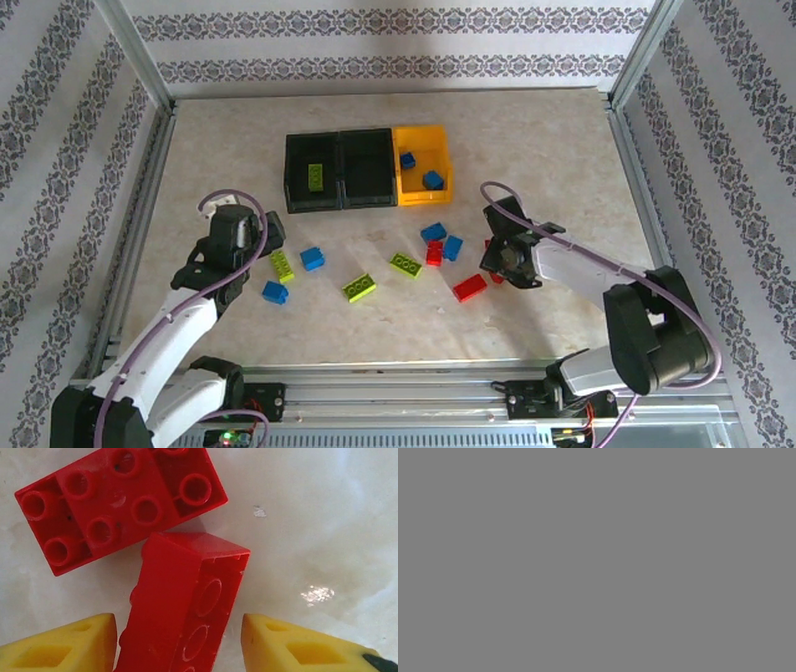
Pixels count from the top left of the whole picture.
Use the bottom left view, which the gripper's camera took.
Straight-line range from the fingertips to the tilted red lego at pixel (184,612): 0.027 m.
